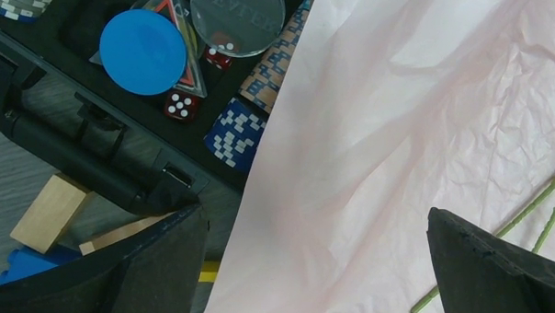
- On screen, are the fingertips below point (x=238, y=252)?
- No
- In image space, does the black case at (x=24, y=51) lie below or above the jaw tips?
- Above
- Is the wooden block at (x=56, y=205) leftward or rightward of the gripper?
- Left
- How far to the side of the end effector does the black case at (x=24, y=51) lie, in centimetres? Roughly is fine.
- 17 centimetres left
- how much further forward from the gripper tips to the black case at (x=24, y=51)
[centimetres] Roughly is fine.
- 12 centimetres
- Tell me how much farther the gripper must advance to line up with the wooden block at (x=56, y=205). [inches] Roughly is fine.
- 3 inches
